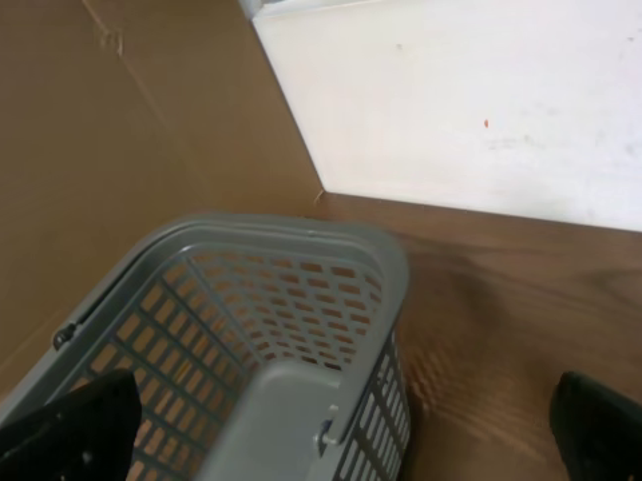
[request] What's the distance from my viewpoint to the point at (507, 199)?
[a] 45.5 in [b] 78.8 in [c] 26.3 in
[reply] [c] 26.3 in
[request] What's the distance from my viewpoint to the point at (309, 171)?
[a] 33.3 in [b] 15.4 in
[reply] [a] 33.3 in
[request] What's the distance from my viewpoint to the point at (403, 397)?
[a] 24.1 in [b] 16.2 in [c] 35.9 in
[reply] [b] 16.2 in
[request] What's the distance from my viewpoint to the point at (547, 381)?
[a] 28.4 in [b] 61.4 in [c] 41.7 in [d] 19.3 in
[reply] [d] 19.3 in
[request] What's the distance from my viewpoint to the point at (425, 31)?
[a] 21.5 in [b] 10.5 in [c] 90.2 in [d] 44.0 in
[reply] [a] 21.5 in
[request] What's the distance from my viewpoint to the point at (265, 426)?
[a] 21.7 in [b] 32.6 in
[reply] [a] 21.7 in
